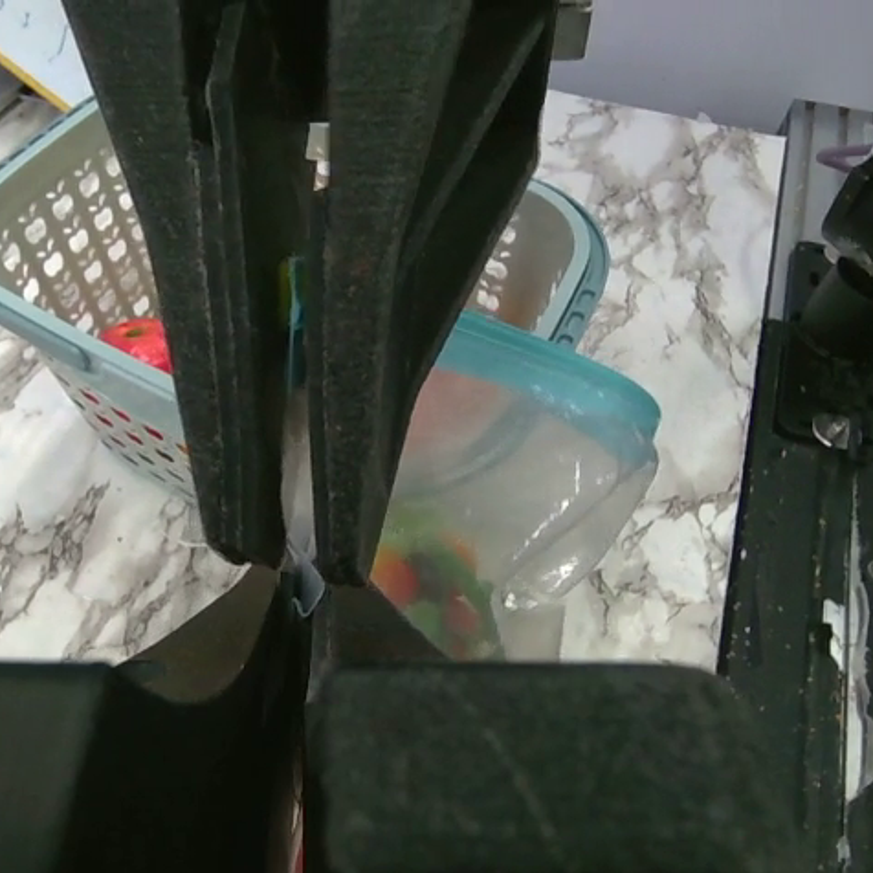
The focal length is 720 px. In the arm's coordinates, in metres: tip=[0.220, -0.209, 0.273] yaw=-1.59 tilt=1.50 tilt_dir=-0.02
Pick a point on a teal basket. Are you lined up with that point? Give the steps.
Teal basket: pixel (43, 252)
Going straight down, the gripper lands at: (311, 539)
Error right in the picture ≈ -0.159 m
Error up in the picture ≈ 0.244 m
Picture right, in the arm's axes = (cos(yaw), sin(yaw)) = (cos(-1.59), sin(-1.59)) = (-0.019, -1.000)
Picture up, in the arm's axes = (-sin(yaw), cos(yaw)) = (1.000, -0.019)
Move = error right × picture right + error up × picture up = -0.159 × (-0.019, -1.000) + 0.244 × (1.000, -0.019) = (0.247, 0.154) m
New position = tip + move = (0.220, -0.209) + (0.247, 0.154) = (0.467, -0.055) m
Length of the move = √(0.247² + 0.154²) = 0.291 m
Lined up (within 0.02 m)? 0.291 ≥ 0.02, so no
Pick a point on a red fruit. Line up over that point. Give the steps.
Red fruit: pixel (138, 338)
Going straight down, the gripper lands at: (311, 539)
Error right in the picture ≈ -0.116 m
Error up in the picture ≈ 0.227 m
Picture right, in the arm's axes = (cos(yaw), sin(yaw)) = (cos(-1.59), sin(-1.59)) = (-0.019, -1.000)
Picture up, in the arm's axes = (-sin(yaw), cos(yaw)) = (1.000, -0.019)
Move = error right × picture right + error up × picture up = -0.116 × (-0.019, -1.000) + 0.227 × (1.000, -0.019) = (0.229, 0.112) m
New position = tip + move = (0.220, -0.209) + (0.229, 0.112) = (0.449, -0.097) m
Length of the move = √(0.229² + 0.112²) = 0.255 m
Already lined up (within 0.02 m)? 0.255 ≥ 0.02, so no
